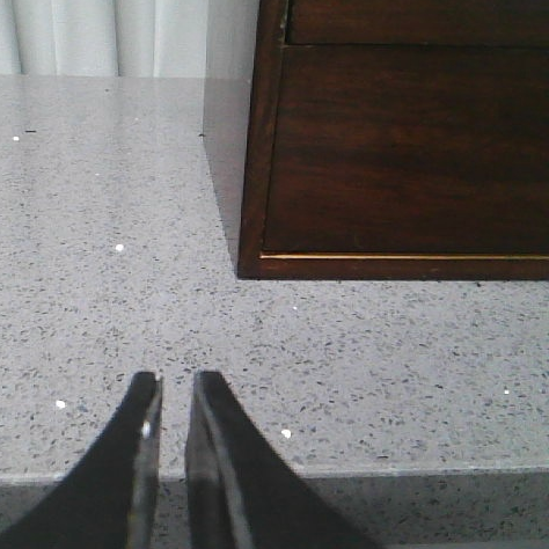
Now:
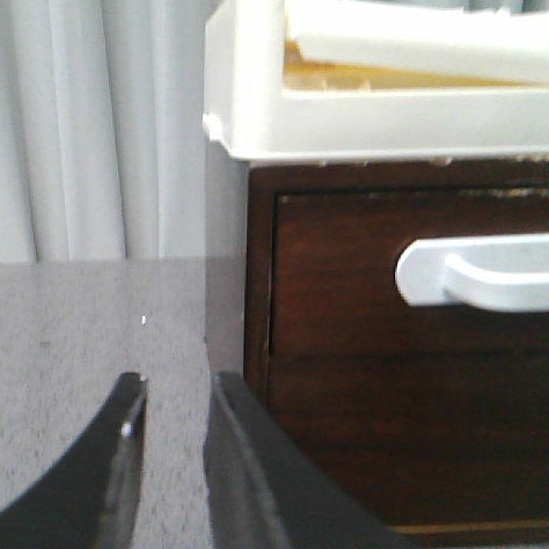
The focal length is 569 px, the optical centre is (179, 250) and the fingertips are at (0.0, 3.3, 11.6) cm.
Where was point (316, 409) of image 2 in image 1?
[332, 112]
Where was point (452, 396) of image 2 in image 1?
[486, 102]
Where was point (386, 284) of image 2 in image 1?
out of view
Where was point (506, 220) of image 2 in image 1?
out of view
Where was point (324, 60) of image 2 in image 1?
out of view
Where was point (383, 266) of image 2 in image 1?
out of view
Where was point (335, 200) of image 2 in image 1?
out of view
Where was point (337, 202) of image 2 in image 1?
out of view
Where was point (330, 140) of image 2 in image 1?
out of view
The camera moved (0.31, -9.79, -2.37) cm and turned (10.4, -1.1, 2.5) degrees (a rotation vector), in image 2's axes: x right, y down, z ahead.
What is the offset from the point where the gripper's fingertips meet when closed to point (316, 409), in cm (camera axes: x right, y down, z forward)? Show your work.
Match in image 1: (332, 112)
Lens distortion: small
With the camera's turn undone = (332, 112) rotated by (-10.4, 1.1, -2.5) degrees = (336, 211)
Parallax in y = 211 - 409 = -198 px
Pixels from centre = 211 - 250 = -39 px
Depth = (focal length · move down - pixels from centre · move ahead) / parallax = (569 · (-9.79) - (-39) · (-2.37)) / (-198) = (-5570.51 - 92.43) / (-198) = -5662.94 / (-198) = 28.6 cm
Right of the camera = (x - centre x) · depth / focal length = (316 - 179) · 28.6 / 569 = 6.9 cm
Down from the camera = (y - centre y) · depth / focal length = (409 - 250) · 28.6 / 569 = 8.0 cm
Offset = (right, down, depth) - fingertips = (6.9, 8.0, 28.6) - (0.0, 3.3, 11.6) = (6.9, 4.7, 17.0) cm
Would closing now pinch that exact spot? no
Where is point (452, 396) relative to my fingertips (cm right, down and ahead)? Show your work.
Match in image 1: (486, 102)
Lens distortion: small
With the camera's turn undone = (486, 102) rotated by (-10.4, 1.1, -2.5) degrees = (486, 194)
Parallax in y = 194 - 396 = -202 px
Pixels from centre = 194 - 250 = -56 px
Depth = (focal length · move down - pixels from centre · move ahead) / parallax = (569 · (-9.79) - (-56) · (-2.37)) / (-202) = (-5570.51 - 132.72) / (-202) = -5703.23 / (-202) = 28.2 cm
Right of the camera = (x - centre x) · depth / focal length = (452 - 179) · 28.2 / 569 = 13.5 cm
Down from the camera = (y - centre y) · depth / focal length = (396 - 250) · 28.2 / 569 = 7.2 cm
Offset = (right, down, depth) - fingertips = (13.5, 7.2, 28.2) - (0.0, 3.3, 11.6) = (13.5, 3.9, 16.6) cm
Would closing now pinch that exact spot? no
